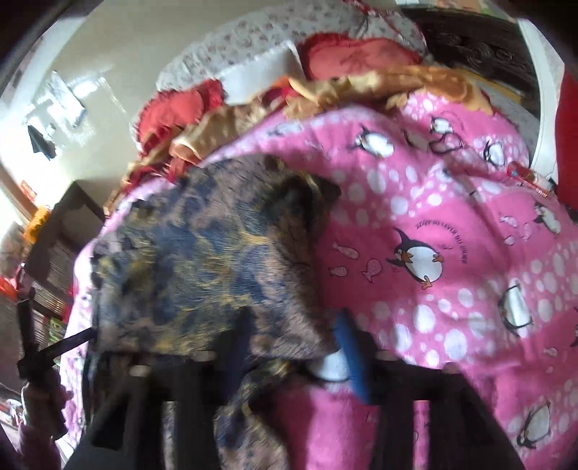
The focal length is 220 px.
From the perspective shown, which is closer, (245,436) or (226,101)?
(245,436)

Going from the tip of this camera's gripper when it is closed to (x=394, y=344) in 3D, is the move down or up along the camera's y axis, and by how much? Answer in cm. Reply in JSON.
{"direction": "down", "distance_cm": 2.9}

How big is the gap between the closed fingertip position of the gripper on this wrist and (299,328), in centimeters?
1.4

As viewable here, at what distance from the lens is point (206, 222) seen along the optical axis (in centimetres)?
20.3

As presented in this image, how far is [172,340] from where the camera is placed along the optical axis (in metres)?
0.180

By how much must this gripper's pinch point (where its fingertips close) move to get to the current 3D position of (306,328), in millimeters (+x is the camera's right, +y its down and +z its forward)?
(9, 9, 7)

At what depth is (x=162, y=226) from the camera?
25.2 cm

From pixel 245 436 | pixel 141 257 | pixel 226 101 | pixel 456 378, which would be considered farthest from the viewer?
pixel 226 101

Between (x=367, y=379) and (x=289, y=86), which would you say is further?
(x=289, y=86)

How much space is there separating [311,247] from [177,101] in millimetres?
775

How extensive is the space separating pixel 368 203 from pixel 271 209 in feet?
0.310

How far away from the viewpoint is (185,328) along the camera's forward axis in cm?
18.1

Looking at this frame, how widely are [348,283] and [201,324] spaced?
0.128m

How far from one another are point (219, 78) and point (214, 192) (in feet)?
2.151

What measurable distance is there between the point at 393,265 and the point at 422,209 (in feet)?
0.195

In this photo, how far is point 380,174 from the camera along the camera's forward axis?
19.3 cm

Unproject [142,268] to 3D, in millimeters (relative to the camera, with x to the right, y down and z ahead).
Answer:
(-190, 15, 238)

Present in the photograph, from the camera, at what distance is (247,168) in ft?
0.664

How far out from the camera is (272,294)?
0.150m

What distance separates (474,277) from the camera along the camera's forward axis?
0.424 ft

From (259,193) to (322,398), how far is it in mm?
164

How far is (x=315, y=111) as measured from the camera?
260 mm

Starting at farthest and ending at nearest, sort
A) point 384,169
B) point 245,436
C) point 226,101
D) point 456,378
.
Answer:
point 226,101 > point 384,169 > point 245,436 > point 456,378

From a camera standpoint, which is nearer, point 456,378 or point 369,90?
point 456,378

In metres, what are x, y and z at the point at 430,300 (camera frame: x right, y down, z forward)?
(0.110, 0.035, 0.148)

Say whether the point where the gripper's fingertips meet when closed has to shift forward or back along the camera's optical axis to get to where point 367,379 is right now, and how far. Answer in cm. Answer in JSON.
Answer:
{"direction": "back", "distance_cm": 6.1}

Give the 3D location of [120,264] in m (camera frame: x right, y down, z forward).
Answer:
(-0.256, 0.012, 0.263)
